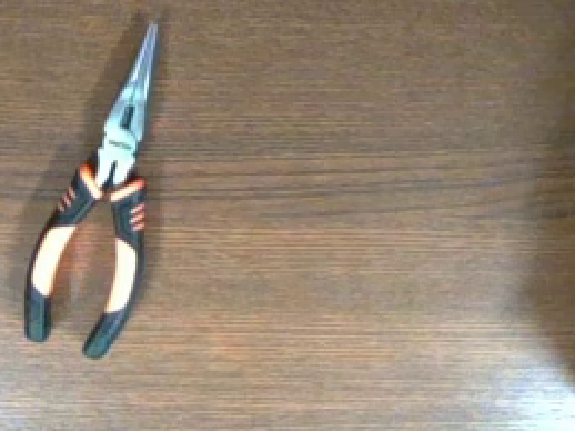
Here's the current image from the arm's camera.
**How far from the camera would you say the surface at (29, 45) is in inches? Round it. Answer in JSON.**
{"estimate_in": 14}

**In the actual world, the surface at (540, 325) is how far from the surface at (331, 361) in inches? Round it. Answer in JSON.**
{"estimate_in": 4}

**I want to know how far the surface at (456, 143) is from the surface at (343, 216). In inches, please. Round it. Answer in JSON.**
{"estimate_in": 3}

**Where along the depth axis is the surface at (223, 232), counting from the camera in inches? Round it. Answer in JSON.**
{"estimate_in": 14}

